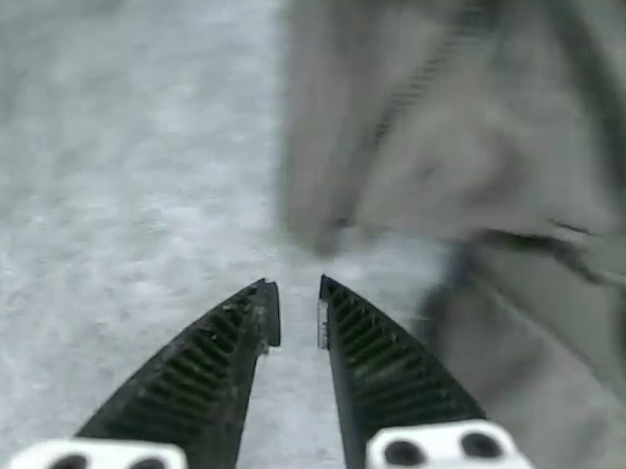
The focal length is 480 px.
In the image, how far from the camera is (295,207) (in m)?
0.157

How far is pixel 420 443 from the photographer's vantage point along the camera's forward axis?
0.076 metres

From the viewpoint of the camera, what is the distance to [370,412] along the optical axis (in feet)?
0.284

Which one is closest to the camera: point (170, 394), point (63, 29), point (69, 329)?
point (170, 394)

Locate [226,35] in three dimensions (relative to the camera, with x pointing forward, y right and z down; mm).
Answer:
(137, -25, -57)

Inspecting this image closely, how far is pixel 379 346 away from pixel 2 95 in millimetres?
127

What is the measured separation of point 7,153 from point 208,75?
65 mm

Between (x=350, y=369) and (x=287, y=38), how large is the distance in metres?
0.095

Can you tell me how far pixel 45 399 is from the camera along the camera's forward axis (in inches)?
6.96

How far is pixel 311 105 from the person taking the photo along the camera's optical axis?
14.7 cm

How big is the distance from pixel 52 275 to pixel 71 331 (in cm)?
2.2

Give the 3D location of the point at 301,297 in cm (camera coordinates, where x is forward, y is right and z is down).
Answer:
(17.0, -0.4, 2.2)

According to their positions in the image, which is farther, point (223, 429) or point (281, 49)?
point (281, 49)

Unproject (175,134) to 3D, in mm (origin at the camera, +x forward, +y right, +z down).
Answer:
(146, -42, -30)

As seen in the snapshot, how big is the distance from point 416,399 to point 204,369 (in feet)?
0.137

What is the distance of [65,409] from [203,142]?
0.114 metres

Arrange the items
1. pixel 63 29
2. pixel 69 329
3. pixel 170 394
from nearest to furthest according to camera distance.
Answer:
pixel 170 394 → pixel 63 29 → pixel 69 329

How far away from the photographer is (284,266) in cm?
16.5

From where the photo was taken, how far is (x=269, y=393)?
7.25 inches

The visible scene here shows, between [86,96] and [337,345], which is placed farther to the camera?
[86,96]

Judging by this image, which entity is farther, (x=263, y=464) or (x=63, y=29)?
(x=263, y=464)

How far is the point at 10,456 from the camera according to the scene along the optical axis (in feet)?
0.603

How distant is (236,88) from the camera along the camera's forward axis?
0.143m
